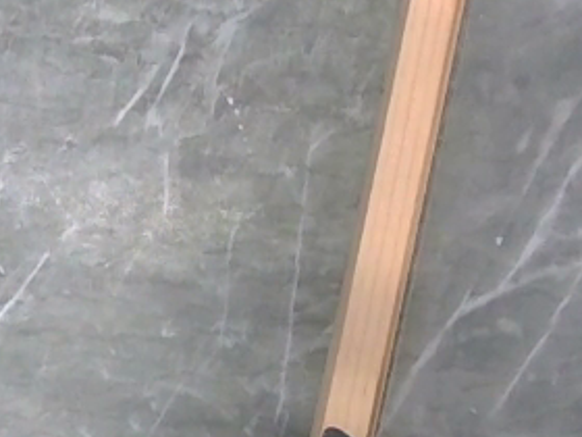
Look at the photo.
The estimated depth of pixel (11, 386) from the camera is 11.7in.
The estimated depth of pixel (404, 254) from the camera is 11.8in.
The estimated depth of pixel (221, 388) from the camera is 12.0in.
